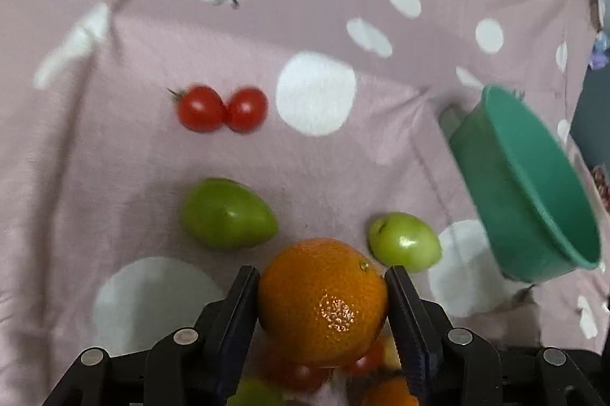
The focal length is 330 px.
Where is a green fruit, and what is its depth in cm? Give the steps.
Position in the image: (224, 215)
Endpoints: (193, 188), (258, 244)
Size in pixels = √((258 - 193)² + (244 - 188)²) = 86 px
True size ≈ 4.1 cm
Depth = focal length · true size / size in pixels = 330 · 4.1 / 86 = 15.7 cm
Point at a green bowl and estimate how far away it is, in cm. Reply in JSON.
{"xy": [531, 202], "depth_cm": 19.5}
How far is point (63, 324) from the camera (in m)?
0.10
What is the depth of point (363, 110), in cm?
27.2
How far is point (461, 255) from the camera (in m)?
0.22
